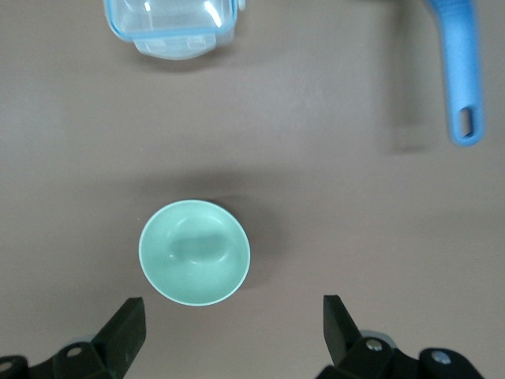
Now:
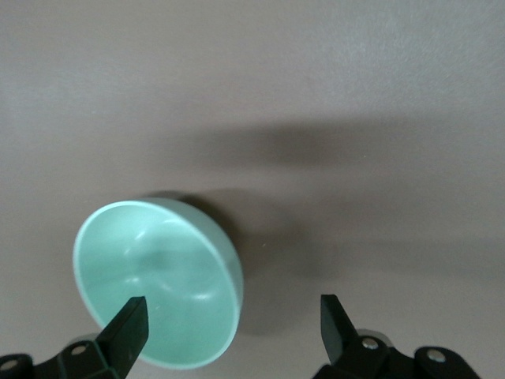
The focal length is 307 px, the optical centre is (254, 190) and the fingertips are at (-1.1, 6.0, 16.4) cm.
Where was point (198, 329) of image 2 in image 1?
[218, 279]
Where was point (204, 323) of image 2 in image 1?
[222, 274]
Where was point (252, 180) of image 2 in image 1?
[248, 189]
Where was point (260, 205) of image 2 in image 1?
[253, 203]
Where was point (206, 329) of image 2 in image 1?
[224, 278]
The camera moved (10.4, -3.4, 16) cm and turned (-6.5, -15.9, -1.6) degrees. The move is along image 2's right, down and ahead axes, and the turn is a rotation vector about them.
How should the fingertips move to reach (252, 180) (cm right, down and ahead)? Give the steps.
In image 1: (248, 189)
Lens distortion: small
With the camera's turn undone = (248, 189) rotated by (6.5, 15.9, 1.6) degrees = (336, 154)
Disparity in x = 336 − 252 = 84 px
Pixels from centre = 336 − 254 = 82 px
Depth = (focal length × move right − pixels from centre × move ahead) ÷ disparity = (307 × 10.4 − 82 × 16) ÷ 84 = (3192.8 − 1312) ÷ 84 = 1880.8 ÷ 84 = 22.4 cm
Right of the camera = (x − centre x) × depth ÷ focal length = (252 − 254) × 22.4 ÷ 307 = -0.1 cm
Down from the camera = (y − centre y) × depth ÷ focal length = (180 − 190) × 22.4 ÷ 307 = -0.7 cm
From the fingertips = (right, down, depth) − fingertips = (-0.1, -0.7, 22.4) − (-1.1, 6.0, 16.4) = (1.0, -6.7, 6.0) cm
Between the fingers? no
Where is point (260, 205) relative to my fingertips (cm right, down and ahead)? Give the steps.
In image 1: (253, 203)
Lens distortion: small
With the camera's turn undone = (253, 203) rotated by (6.5, 15.9, 1.6) degrees = (341, 169)
Disparity in x = 341 − 260 = 81 px
Pixels from centre = 341 − 254 = 87 px
Depth = (focal length × move right − pixels from centre × move ahead) ÷ disparity = (307 × 10.4 − 87 × 16) ÷ 81 = (3192.8 − 1392) ÷ 81 = 1800.8 ÷ 81 = 22.2 cm
Right of the camera = (x − centre x) × depth ÷ focal length = (260 − 254) × 22.2 ÷ 307 = 0.4 cm
Down from the camera = (y − centre y) × depth ÷ focal length = (205 − 190) × 22.2 ÷ 307 = 1.1 cm
From the fingertips = (right, down, depth) − fingertips = (0.4, 1.1, 22.2) − (-1.1, 6.0, 16.4) = (1.5, -4.9, 5.8) cm
Between the fingers? no
